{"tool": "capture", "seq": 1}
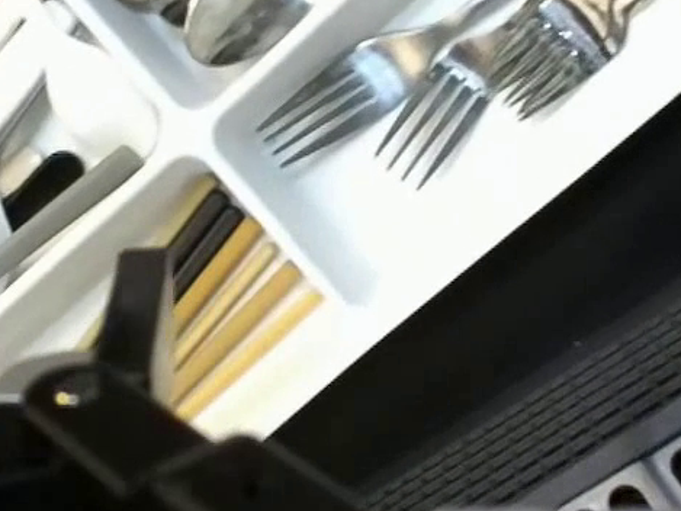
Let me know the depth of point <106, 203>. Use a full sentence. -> The camera sees point <106, 203> at a depth of 0.385 metres.
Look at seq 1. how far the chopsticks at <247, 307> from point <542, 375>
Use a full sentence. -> The Euclidean distance from the chopsticks at <247, 307> to point <542, 375> measures 0.113 metres.
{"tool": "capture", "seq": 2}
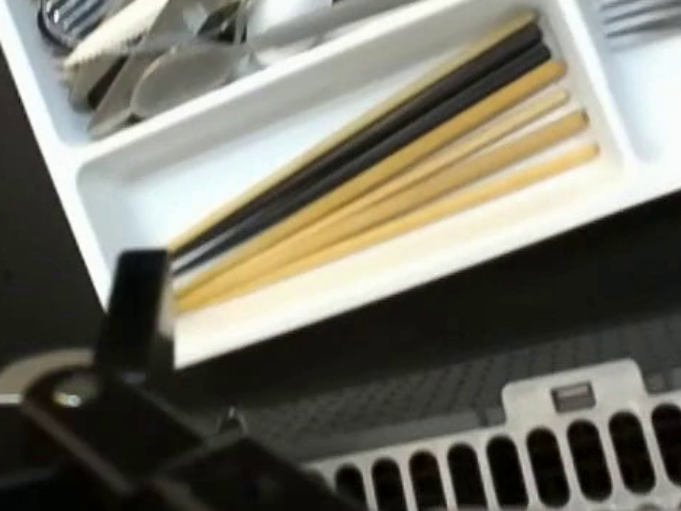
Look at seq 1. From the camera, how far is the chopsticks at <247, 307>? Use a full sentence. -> The camera sees the chopsticks at <247, 307> at a depth of 0.413 metres.
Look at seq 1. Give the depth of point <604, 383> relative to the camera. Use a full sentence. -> By my estimate, point <604, 383> is 0.348 metres from the camera.
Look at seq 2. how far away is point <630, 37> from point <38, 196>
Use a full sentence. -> In the real scene, point <38, 196> and point <630, 37> are separated by 0.276 metres, point to point.
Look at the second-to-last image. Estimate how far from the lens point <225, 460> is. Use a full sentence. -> The distance between the lens and point <225, 460> is 0.096 metres.
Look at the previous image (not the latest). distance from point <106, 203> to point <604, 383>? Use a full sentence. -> Point <106, 203> and point <604, 383> sit about 0.183 metres from each other.
